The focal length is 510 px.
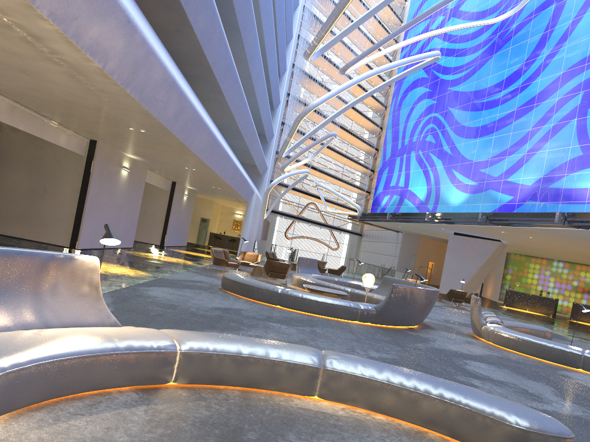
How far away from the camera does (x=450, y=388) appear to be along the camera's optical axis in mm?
4601

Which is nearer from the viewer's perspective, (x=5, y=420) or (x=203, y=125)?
(x=5, y=420)

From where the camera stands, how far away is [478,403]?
435 cm

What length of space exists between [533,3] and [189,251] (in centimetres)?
2267

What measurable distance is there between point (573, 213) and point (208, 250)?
20.1 metres

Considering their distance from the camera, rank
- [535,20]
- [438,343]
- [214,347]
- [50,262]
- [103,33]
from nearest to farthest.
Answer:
1. [50,262]
2. [214,347]
3. [103,33]
4. [438,343]
5. [535,20]

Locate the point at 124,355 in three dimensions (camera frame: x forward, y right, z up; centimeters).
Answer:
(405, -135, -93)

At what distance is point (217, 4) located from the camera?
17936mm

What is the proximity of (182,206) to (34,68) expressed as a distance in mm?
20630

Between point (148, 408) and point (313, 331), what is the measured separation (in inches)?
202

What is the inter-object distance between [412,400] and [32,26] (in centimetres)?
612

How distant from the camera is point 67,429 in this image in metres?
3.26

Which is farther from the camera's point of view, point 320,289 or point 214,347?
point 320,289

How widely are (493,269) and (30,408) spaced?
40530mm

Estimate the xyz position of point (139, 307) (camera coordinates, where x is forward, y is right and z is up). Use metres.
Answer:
(8.03, -2.44, -1.08)

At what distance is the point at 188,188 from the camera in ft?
96.4

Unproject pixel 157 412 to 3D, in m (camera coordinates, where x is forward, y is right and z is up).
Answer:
(3.82, -1.03, -1.31)

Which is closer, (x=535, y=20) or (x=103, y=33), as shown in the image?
(x=103, y=33)

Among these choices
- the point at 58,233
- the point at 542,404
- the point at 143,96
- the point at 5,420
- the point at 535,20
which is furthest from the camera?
the point at 535,20

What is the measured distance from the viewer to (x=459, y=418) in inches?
171

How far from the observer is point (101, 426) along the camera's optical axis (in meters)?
3.40

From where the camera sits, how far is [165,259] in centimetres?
1855

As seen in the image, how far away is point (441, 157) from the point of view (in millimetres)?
33211
